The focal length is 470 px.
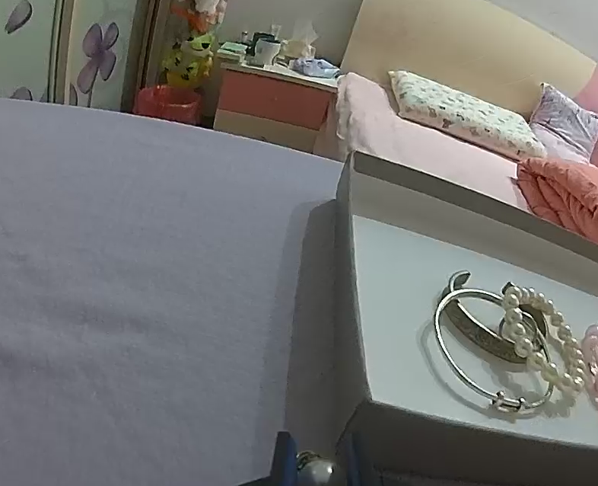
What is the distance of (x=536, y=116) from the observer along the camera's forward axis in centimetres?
199.2

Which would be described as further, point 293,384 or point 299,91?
point 299,91

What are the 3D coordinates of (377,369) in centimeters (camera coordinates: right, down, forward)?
(3.4, 5.3, 19.2)

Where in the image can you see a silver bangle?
(490, 354)

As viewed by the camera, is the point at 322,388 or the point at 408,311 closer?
the point at 322,388

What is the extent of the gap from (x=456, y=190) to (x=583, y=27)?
2.29 meters

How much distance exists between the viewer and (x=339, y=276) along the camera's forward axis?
219 mm

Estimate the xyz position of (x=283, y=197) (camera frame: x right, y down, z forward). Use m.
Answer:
(-0.010, -0.029, 0.301)

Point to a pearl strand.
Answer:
(543, 331)

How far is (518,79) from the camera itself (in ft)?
6.48

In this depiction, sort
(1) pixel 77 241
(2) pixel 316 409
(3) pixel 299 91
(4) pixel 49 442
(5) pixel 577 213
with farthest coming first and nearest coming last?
1. (3) pixel 299 91
2. (5) pixel 577 213
3. (1) pixel 77 241
4. (2) pixel 316 409
5. (4) pixel 49 442

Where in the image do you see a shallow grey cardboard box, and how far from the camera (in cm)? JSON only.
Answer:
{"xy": [551, 471], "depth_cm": 14.7}

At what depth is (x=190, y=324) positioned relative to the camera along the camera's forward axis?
0.19 metres

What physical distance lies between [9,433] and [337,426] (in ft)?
0.38

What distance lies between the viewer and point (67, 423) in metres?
0.14

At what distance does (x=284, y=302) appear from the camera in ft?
0.71

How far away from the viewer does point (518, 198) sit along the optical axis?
140.9cm

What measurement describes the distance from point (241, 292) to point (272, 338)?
0.03 metres

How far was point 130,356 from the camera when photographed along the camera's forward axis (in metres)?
0.17

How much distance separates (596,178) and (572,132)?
0.97m
